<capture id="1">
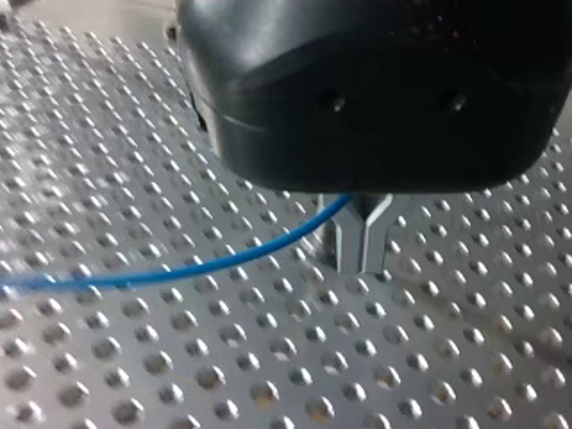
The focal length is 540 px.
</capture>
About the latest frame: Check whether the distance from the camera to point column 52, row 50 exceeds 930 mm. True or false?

False.

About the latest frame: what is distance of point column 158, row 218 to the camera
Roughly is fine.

Approx. 255 mm.

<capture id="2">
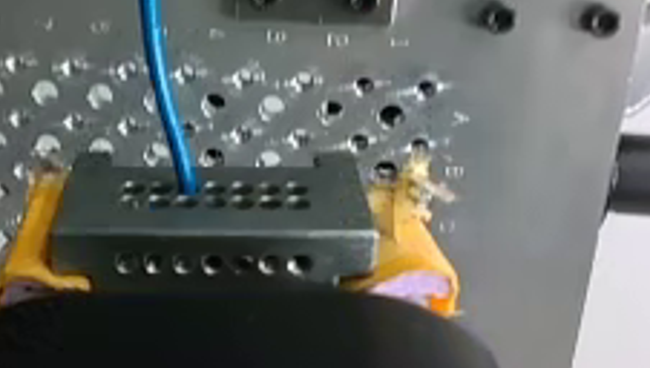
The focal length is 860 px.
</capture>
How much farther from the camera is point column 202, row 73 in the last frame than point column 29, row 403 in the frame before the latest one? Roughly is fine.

106 mm.

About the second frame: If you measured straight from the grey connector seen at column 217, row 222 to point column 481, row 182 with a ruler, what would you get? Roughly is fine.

Approx. 201 mm.

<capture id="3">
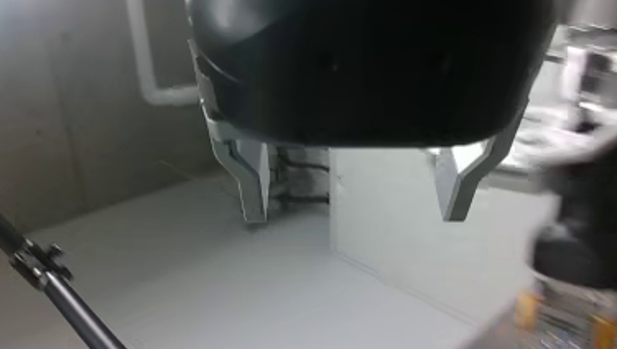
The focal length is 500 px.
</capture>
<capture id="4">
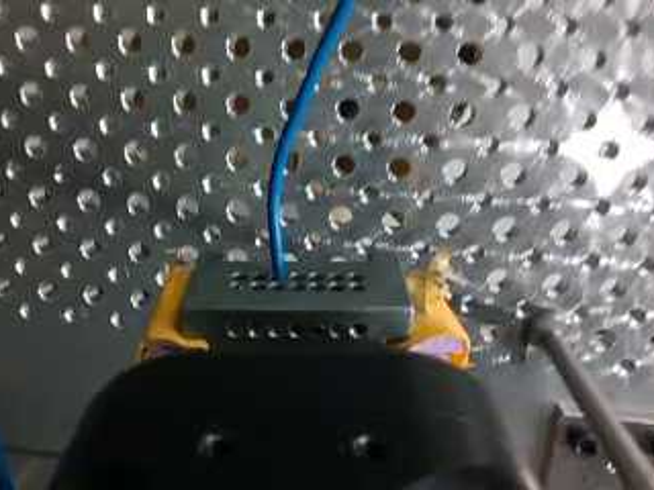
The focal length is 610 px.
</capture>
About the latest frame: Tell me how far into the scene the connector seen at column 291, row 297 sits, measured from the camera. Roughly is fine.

Approx. 117 mm.

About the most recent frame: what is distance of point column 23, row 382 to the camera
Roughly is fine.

Approx. 264 mm.

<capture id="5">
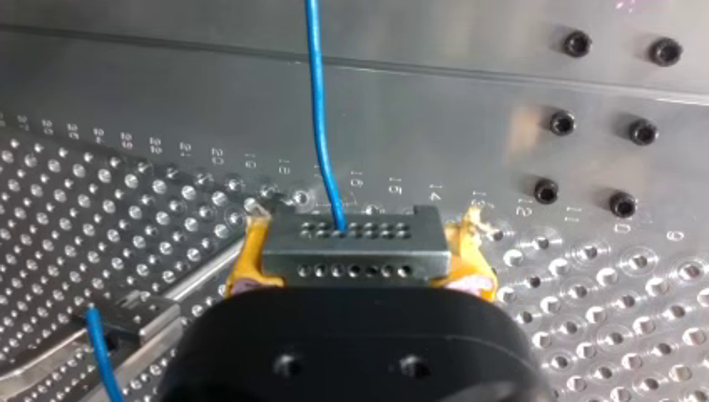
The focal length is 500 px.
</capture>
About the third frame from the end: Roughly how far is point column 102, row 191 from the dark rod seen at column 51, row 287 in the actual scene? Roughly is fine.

Approx. 1838 mm.

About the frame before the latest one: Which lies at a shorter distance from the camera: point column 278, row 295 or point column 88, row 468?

Point column 88, row 468.

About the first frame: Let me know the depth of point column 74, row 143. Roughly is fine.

Approx. 297 mm.

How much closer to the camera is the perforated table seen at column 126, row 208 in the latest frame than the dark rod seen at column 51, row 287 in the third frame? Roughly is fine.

397 mm.

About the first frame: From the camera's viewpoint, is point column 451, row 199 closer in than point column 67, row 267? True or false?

False.

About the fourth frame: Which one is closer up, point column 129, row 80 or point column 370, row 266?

Point column 370, row 266.

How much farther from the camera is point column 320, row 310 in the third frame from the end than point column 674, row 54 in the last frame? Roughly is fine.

1493 mm.

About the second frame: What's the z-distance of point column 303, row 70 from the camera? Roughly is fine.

Approx. 289 mm.

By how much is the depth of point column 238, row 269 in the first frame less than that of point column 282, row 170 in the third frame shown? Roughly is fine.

2011 mm.

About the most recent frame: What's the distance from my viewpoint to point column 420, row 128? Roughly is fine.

Approx. 228 mm.

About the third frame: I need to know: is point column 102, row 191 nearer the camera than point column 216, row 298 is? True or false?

False.

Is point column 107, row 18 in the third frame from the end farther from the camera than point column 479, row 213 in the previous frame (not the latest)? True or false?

True.

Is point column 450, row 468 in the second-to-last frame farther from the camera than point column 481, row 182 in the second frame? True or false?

False.

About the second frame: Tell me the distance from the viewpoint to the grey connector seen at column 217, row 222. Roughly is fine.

Approx. 114 mm.

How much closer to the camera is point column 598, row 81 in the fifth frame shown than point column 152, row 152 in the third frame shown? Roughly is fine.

2360 mm.

